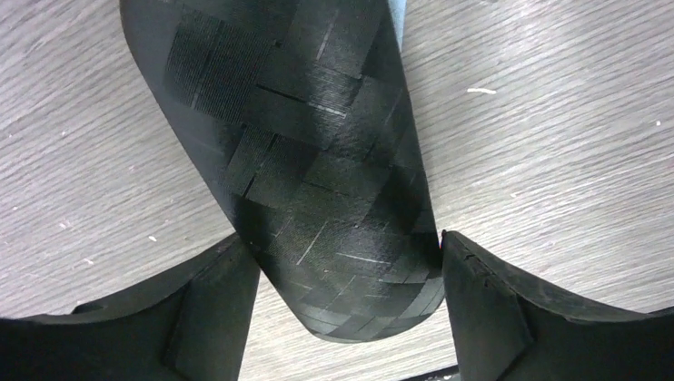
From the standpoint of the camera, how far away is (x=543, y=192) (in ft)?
0.517

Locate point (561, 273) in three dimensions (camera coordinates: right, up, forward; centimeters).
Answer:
(11.3, -4.2, 19.0)

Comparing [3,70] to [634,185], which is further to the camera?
[634,185]

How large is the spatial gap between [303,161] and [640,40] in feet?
0.373

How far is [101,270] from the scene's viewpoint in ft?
0.600

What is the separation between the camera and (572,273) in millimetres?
190

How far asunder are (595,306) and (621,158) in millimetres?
102

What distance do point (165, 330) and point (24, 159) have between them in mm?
111

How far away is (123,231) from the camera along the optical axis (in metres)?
0.168

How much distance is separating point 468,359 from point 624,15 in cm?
11.4

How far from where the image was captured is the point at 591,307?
72mm

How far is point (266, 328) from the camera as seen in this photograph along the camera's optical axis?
21.4cm

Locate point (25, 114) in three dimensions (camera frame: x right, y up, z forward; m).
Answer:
(-0.103, 0.025, 0.134)

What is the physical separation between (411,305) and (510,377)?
0.070 metres

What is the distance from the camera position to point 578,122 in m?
0.137

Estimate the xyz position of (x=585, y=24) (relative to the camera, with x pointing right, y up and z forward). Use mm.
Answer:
(77, 51, 116)

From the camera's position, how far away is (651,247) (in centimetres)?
17.9

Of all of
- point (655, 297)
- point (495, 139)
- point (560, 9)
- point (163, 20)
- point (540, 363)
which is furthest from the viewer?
point (655, 297)

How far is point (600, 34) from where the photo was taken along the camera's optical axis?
11.8 cm

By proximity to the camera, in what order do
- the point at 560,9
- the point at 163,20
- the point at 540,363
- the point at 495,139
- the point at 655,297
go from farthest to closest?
the point at 655,297, the point at 495,139, the point at 560,9, the point at 163,20, the point at 540,363

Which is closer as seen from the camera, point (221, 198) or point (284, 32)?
point (284, 32)

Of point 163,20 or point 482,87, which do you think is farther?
point 482,87

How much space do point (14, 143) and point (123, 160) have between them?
0.118ft
